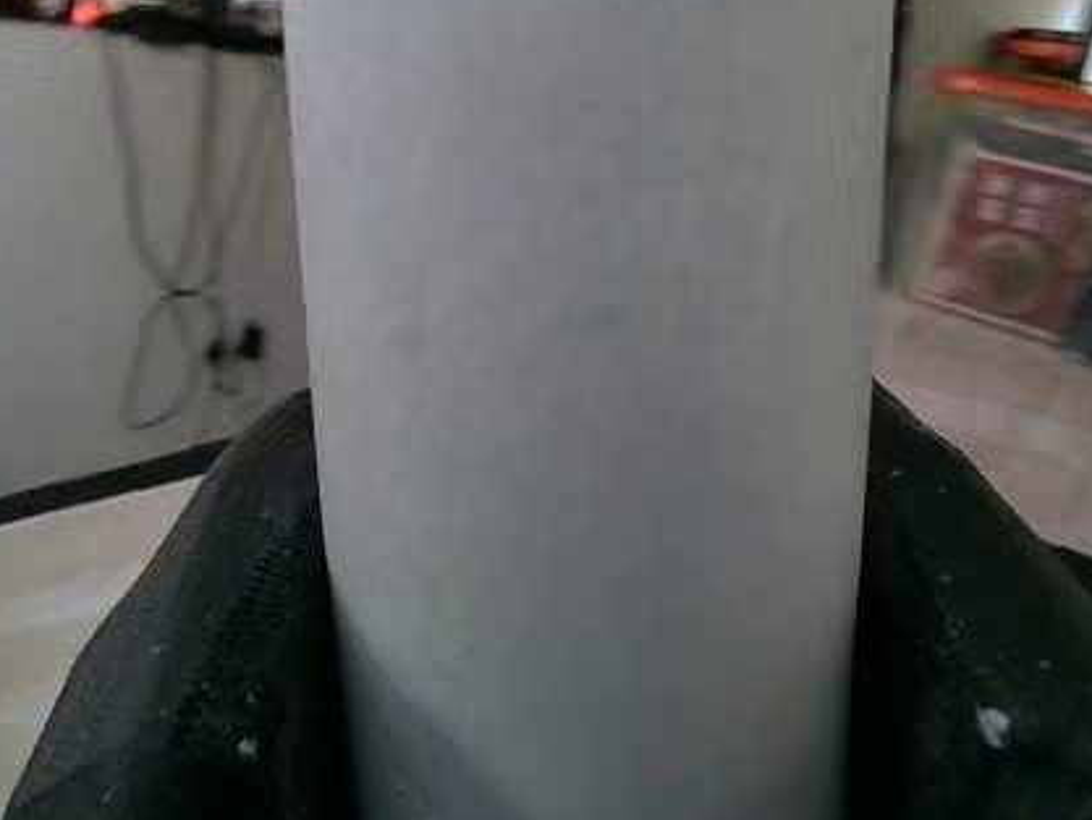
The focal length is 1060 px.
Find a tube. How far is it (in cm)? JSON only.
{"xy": [580, 279], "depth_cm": 5.6}
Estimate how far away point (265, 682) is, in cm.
6.1
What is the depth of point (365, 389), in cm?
6.2
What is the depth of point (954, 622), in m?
0.061
